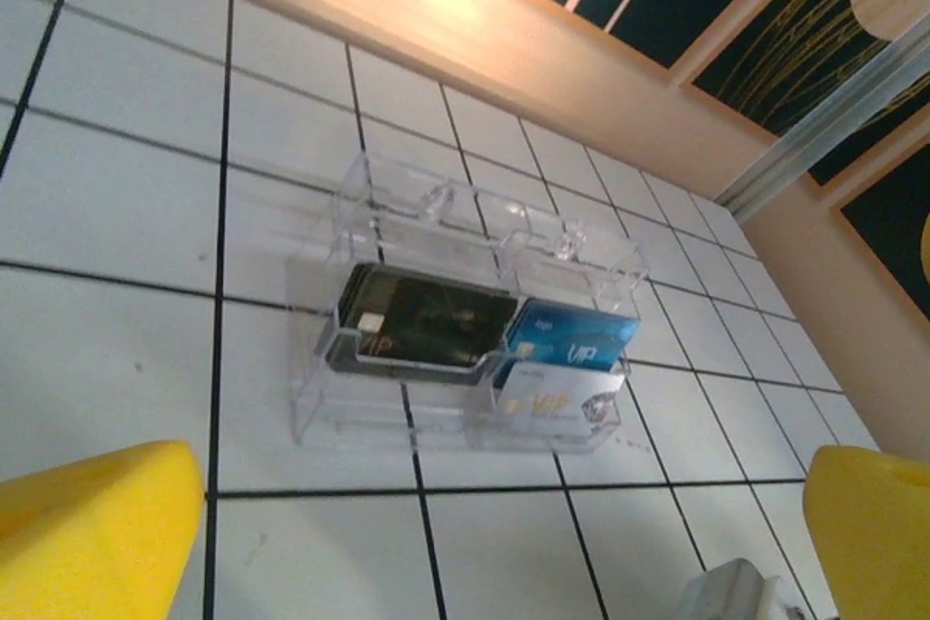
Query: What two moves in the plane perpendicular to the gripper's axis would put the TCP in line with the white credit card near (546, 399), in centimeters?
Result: 2.8 centimeters to the right, 16.1 centimeters down
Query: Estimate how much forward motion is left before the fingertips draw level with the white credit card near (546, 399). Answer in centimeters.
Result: about 21.0 centimeters
